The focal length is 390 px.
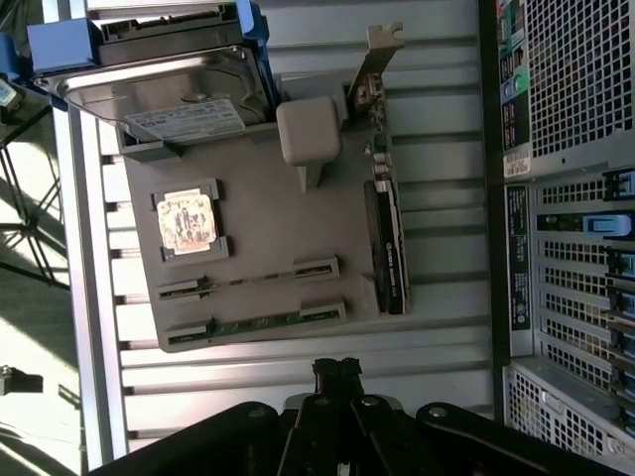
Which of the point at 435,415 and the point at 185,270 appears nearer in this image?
the point at 435,415

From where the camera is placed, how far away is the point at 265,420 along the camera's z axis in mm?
94

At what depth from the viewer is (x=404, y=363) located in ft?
1.113

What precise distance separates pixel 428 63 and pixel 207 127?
0.192 meters

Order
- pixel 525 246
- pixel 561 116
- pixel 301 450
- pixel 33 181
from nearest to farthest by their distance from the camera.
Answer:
pixel 301 450 < pixel 561 116 < pixel 525 246 < pixel 33 181

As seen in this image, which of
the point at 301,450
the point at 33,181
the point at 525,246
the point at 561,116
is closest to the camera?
the point at 301,450

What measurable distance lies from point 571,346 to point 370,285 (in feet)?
0.489

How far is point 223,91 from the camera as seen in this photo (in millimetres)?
214

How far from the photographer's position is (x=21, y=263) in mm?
1176

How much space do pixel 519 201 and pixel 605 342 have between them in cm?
12.3

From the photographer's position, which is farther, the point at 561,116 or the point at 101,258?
the point at 101,258

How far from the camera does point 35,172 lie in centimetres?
116.4

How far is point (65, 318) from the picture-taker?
3.889 ft

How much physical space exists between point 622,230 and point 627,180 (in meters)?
0.025

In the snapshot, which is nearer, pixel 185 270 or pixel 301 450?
pixel 301 450

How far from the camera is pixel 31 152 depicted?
1161 mm

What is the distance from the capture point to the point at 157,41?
174 mm

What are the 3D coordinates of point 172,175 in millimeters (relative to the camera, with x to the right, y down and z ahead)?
(-120, -56, 323)

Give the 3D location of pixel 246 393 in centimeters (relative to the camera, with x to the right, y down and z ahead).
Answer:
(-6.1, 13.1, 33.9)

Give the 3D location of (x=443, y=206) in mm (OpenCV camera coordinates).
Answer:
(108, -31, 334)

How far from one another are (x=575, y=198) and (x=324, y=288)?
0.634ft

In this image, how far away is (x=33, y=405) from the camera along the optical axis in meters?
1.206

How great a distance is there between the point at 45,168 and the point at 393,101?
3.997ft
